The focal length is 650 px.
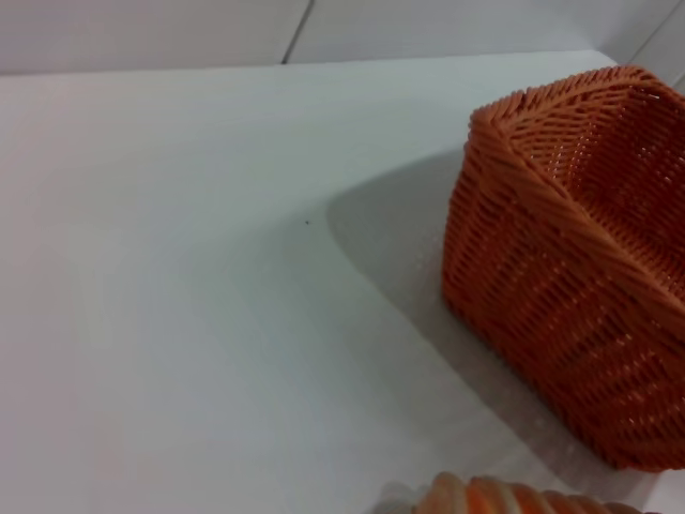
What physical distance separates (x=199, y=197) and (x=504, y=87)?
0.383m

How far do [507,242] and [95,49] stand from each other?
21.0 cm

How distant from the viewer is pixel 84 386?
0.691ft

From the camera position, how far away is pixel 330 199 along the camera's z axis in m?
0.344

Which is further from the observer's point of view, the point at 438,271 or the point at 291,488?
the point at 438,271

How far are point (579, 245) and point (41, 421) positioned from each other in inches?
7.55

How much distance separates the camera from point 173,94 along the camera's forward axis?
13.49 inches

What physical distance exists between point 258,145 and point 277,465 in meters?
0.183

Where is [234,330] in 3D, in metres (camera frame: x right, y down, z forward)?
(-0.039, 0.028, 0.254)

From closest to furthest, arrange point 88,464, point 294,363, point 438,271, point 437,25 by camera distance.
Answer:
point 88,464 < point 294,363 < point 438,271 < point 437,25

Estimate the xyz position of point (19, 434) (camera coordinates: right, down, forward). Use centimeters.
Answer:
(-9.2, 5.1, 19.1)

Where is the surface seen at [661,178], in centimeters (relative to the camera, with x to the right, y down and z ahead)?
(22.2, -5.6, 44.8)

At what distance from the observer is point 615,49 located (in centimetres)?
85.8

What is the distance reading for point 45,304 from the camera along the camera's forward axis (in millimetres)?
225

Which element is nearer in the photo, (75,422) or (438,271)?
(75,422)

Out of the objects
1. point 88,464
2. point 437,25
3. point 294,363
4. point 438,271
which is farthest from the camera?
point 437,25

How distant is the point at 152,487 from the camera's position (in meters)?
0.198

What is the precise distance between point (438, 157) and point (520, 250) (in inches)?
7.03

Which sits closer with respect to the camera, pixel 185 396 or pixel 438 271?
pixel 185 396

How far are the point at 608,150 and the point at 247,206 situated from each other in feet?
0.892

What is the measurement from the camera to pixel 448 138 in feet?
1.515

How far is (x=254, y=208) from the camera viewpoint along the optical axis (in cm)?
31.1

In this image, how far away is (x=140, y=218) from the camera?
0.273 m
